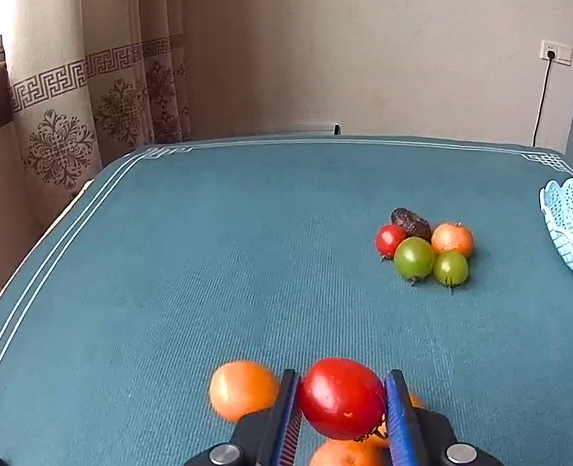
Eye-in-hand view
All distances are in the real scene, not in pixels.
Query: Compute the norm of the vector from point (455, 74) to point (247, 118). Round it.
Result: About 0.87 m, straight-line.
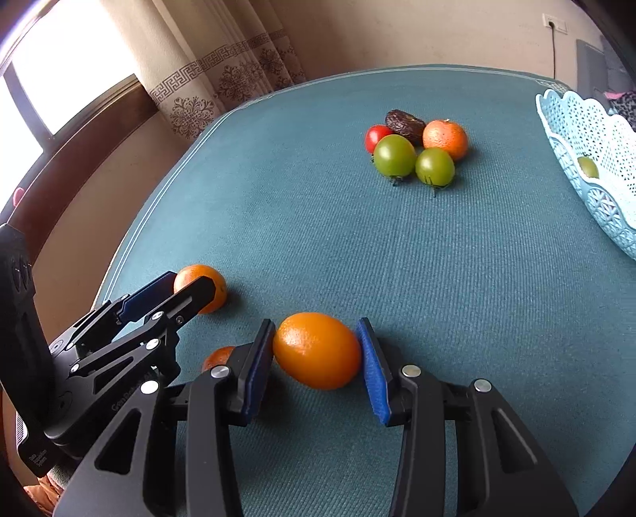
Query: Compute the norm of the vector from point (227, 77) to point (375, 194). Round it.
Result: About 0.72 m, straight-line.
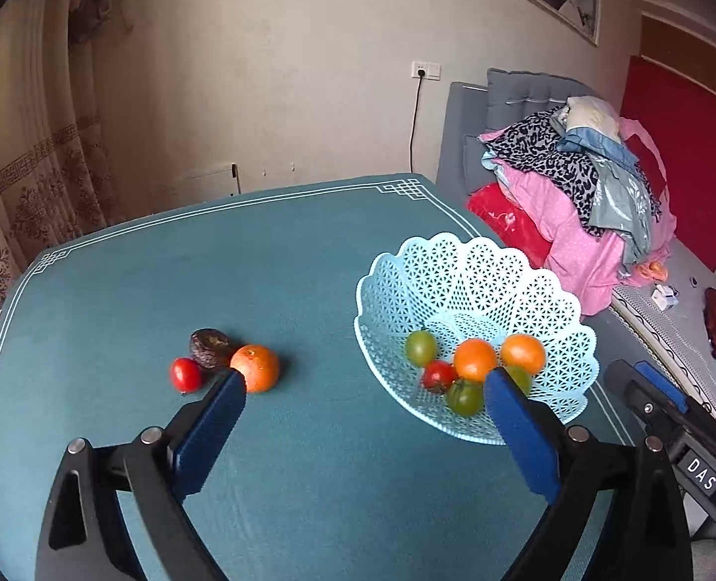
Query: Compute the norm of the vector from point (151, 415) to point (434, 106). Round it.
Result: About 1.74 m, straight-line.
